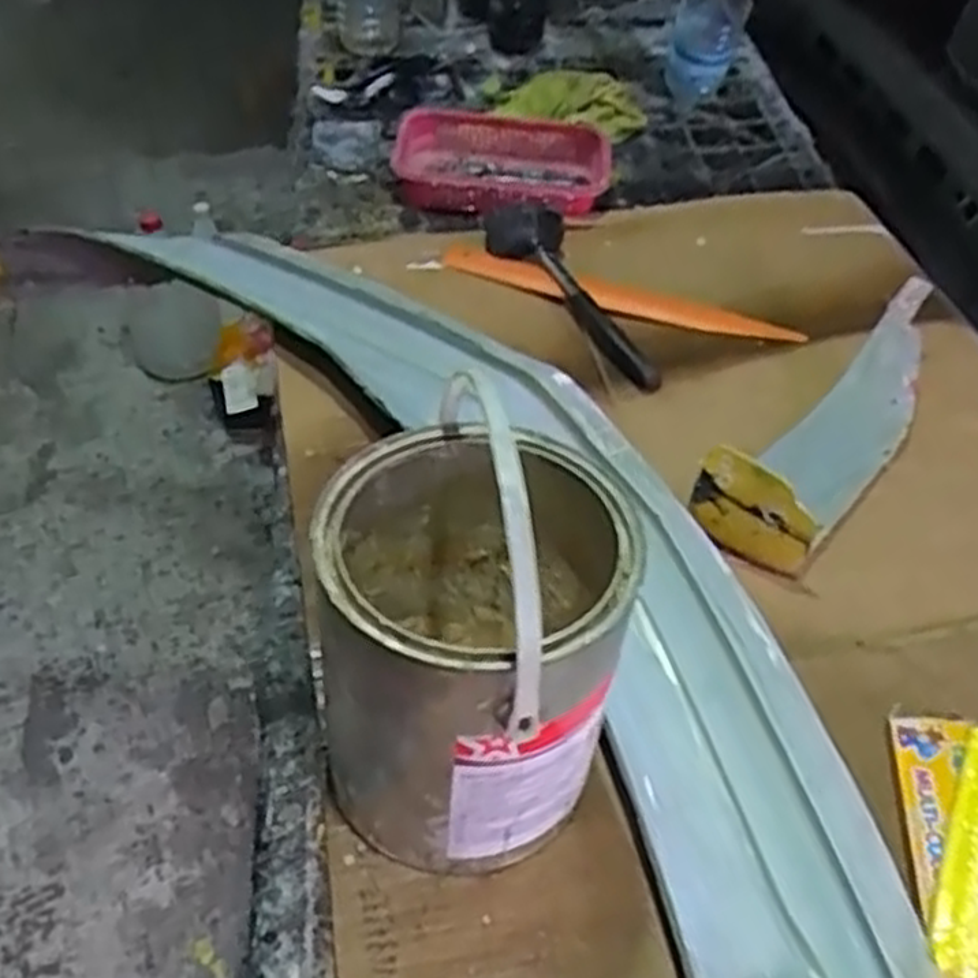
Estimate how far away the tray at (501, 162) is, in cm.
112.3
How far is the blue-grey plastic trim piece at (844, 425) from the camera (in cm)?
81.4
